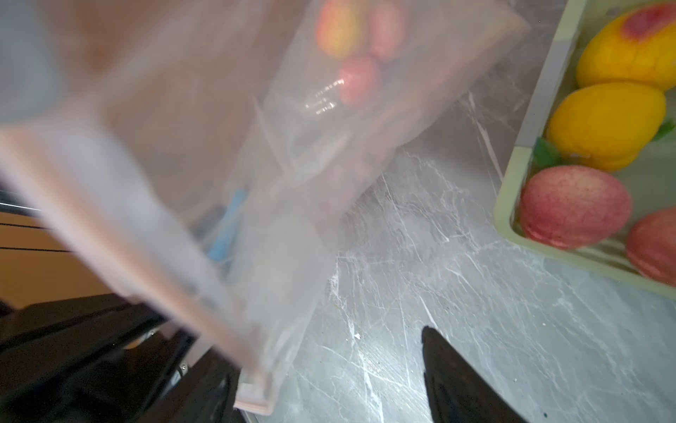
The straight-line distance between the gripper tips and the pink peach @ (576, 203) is 19.4 cm.
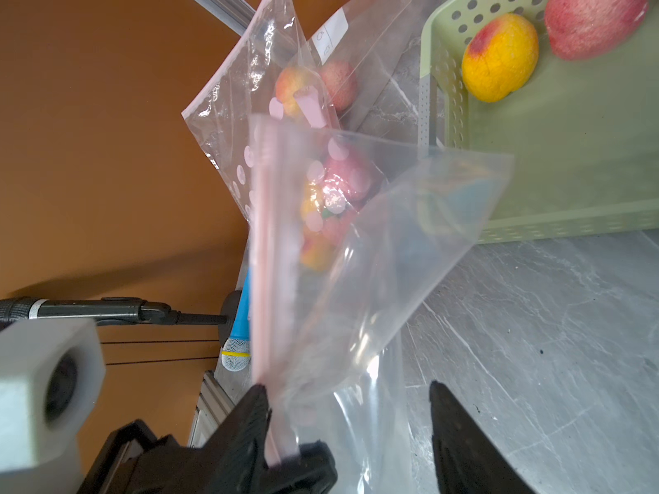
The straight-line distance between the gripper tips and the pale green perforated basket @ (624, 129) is 27.6 cm.
